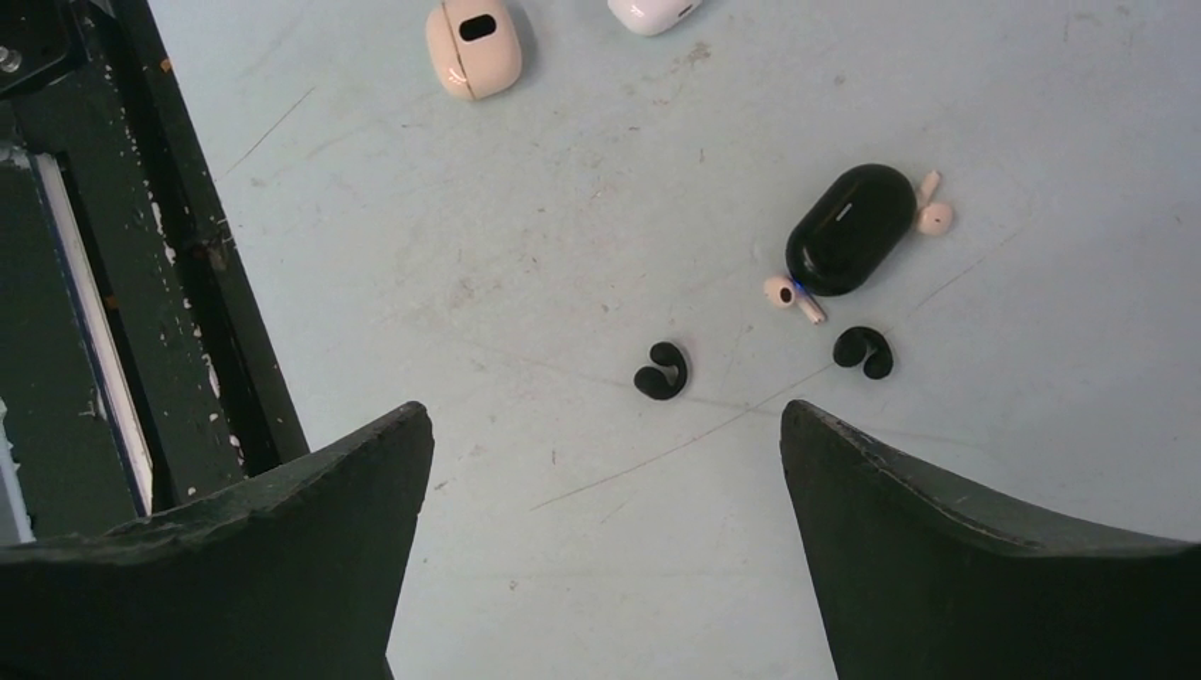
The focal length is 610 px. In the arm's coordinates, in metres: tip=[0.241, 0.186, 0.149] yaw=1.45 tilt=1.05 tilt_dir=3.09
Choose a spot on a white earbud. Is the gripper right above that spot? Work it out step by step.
White earbud: pixel (936, 213)
Spot straight below the gripper: (641, 427)
Error right in the picture ~ 0.137 m
Error up in the picture ~ 0.094 m
Picture right, in the arm's axes = (cos(yaw), sin(yaw)) = (cos(1.45), sin(1.45)) = (0.121, 0.993)
Picture up, in the arm's axes = (-sin(yaw), cos(yaw)) = (-0.993, 0.121)
Move = error right * picture right + error up * picture up = 0.137 * (0.121, 0.993) + 0.094 * (-0.993, 0.121) = (-0.077, 0.147) m
New position = tip + move = (0.241, 0.186) + (-0.077, 0.147) = (0.164, 0.333) m
Distance to move = sqrt((-0.077)**2 + 0.147**2) = 0.166 m
Lined up (within 0.02 m)? 0.166 >= 0.02, so no
